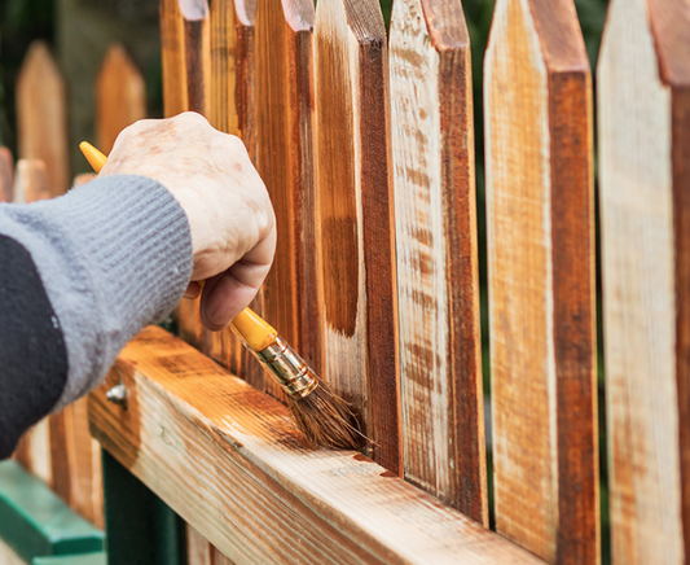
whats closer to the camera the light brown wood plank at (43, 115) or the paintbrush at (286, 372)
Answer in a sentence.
Between the light brown wood plank at (43, 115) and the paintbrush at (286, 372), the lens is nearest to the paintbrush.
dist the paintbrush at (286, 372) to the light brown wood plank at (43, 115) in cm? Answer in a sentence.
The distance from the paintbrush at (286, 372) to the light brown wood plank at (43, 115) is 103.1 centimetres.
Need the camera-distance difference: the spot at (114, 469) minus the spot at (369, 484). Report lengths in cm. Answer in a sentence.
Relative to the spot at (369, 484), the spot at (114, 469) is further back by 28.9 centimetres.
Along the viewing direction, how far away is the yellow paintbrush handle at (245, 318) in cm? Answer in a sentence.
Looking through the camera, the yellow paintbrush handle at (245, 318) is about 65.7 centimetres away.
